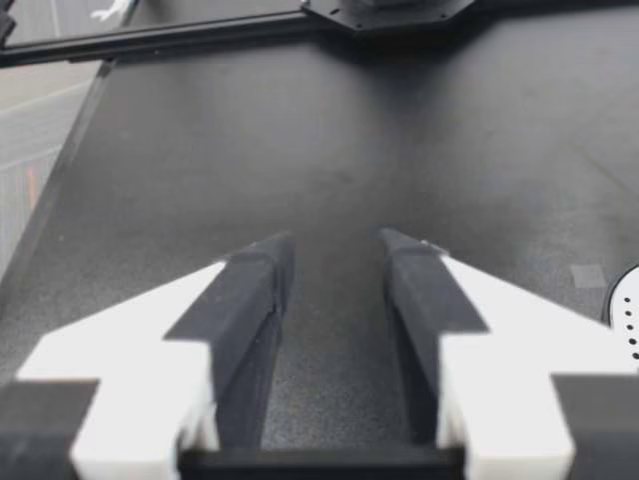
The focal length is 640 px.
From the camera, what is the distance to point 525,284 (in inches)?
15.79

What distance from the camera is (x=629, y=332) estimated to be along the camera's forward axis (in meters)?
0.338

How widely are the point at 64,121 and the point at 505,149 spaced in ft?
1.319

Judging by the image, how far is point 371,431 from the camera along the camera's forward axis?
35.4cm

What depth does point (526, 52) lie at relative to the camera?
1.820ft

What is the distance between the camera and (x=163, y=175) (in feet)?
1.721

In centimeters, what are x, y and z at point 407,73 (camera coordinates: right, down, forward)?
(8.0, -15.5, 56.2)

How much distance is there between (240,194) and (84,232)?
125 millimetres

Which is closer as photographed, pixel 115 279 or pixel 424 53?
pixel 115 279

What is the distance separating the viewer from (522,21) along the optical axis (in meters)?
0.586

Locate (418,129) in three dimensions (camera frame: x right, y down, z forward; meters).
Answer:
(0.082, -0.096, 0.511)

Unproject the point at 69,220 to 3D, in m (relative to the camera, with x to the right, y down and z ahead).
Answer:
(-0.197, -0.023, 0.506)

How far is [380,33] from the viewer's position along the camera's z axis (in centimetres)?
58.7

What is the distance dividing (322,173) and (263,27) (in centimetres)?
22.7

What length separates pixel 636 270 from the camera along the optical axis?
0.364m

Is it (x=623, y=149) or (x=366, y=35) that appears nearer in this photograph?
(x=623, y=149)

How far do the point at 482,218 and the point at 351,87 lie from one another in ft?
0.629

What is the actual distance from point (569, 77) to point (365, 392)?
12.89 inches

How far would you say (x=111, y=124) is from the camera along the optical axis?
58.3cm

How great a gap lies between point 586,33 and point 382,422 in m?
0.405
